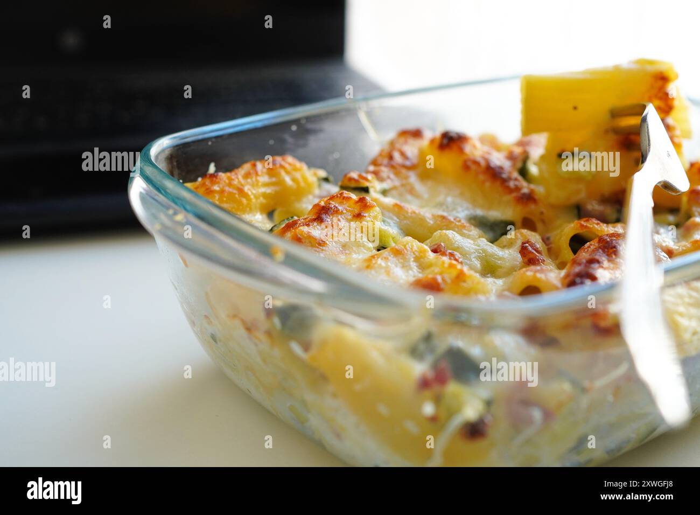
The range from the camera to the metal fork is 38.5 cm.
